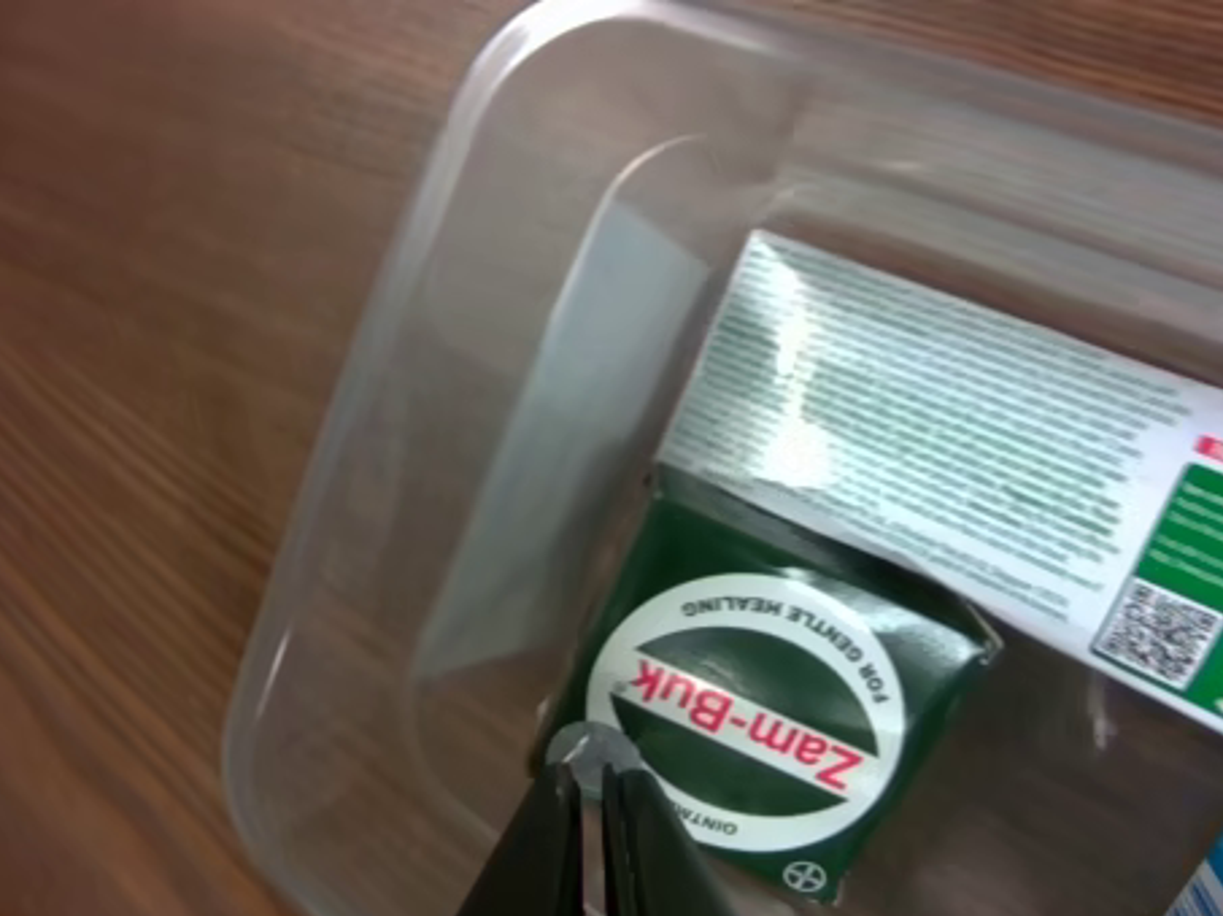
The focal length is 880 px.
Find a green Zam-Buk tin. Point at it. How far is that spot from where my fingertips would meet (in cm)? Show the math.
Where the fingertips would meet: at (611, 805), depth ≈ 9.5 cm
Green Zam-Buk tin: at (778, 657), depth ≈ 16.2 cm
Forward = object depth − fingertip depth = 16.2 − 9.5 = 6.7 cm
Right of the fingertips ≈ 3.1 cm
Down from the fingertips ≈ -0.3 cm
Total distance = √(forward² + right² + down²) = √(6.7² + 3.1² + (-0.3)²) = 7.4 cm
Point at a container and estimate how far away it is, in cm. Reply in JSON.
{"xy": [665, 125], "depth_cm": 21.1}
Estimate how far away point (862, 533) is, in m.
0.164
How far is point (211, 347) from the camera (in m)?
0.274
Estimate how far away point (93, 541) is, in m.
0.298
